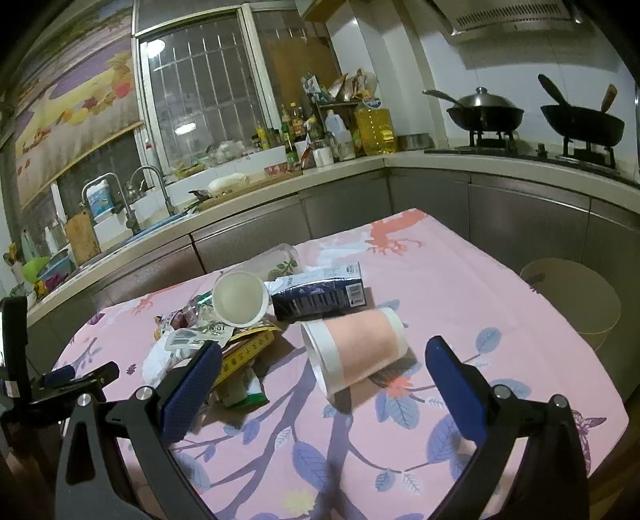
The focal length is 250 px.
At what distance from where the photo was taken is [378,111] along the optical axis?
933mm

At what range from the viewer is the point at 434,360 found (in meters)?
0.10

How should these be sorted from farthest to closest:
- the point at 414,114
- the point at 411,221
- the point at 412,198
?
the point at 414,114 > the point at 412,198 > the point at 411,221

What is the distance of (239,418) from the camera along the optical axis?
208 mm

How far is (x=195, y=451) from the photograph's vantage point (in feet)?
0.58

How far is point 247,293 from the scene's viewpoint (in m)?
0.30

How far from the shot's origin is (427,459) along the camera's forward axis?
13.8cm

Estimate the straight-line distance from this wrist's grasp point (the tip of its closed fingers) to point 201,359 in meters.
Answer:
0.07

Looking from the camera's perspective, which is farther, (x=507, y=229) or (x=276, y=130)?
(x=276, y=130)

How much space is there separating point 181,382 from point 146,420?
2.4 cm

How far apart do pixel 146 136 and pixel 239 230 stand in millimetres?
894

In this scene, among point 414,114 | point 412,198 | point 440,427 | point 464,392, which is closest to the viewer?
point 464,392

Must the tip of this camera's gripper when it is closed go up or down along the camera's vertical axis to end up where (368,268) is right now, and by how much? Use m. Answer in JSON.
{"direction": "up", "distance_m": 0.046}

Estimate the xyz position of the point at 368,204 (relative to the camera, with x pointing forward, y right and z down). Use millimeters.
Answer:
(914, 179, -270)

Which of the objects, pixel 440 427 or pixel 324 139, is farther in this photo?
pixel 324 139

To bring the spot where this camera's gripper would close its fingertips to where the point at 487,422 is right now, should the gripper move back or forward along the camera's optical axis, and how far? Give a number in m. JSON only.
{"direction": "back", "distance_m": 0.074}

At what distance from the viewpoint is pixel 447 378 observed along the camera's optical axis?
0.281ft

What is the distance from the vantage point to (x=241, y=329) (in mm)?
260

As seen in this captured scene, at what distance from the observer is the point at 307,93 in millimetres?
1031

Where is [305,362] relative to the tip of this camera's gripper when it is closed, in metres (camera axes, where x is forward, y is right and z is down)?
(0.128, -0.020, 0.060)

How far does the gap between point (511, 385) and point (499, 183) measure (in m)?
0.56

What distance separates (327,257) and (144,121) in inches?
51.09

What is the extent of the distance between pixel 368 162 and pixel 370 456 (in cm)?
90.2

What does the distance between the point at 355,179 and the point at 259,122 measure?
0.77 metres

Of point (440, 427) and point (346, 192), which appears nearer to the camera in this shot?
point (440, 427)

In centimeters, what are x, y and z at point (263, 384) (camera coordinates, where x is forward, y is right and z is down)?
(24.2, -6.4, 12.0)

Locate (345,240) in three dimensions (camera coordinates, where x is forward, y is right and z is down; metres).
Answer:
(0.512, 0.048, -0.071)
